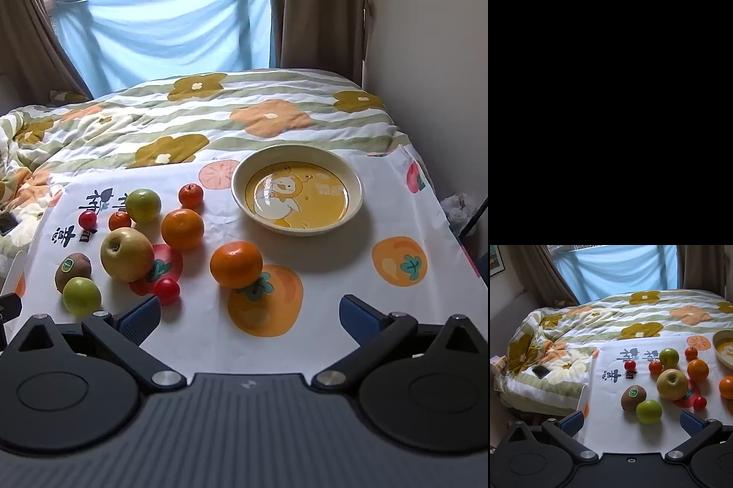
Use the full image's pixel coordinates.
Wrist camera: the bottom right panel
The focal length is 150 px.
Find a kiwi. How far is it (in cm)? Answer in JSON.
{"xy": [633, 397], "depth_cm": 32.0}
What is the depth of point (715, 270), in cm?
106.5
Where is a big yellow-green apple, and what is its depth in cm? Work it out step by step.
Position in the image: (672, 384)
Edge pixels: (672, 368), (672, 401)
Span in pixels = 401 - 368 = 33 px
Actual span ≈ 7.0 cm
Depth = focal length · actual span / span in pixels = 150 · 7.0 / 33 = 31.8 cm
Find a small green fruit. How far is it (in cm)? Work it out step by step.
Position in the image: (648, 411)
Edge pixels: (638, 418), (660, 405)
Span in pixels = √((660 - 638)² + (418 - 405)²) = 26 px
Actual span ≈ 5.2 cm
Depth = focal length · actual span / span in pixels = 150 · 5.2 / 26 = 30.0 cm
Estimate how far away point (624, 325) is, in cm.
93.8
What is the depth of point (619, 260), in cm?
120.7
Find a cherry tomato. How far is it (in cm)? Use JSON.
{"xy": [700, 403], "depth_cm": 29.8}
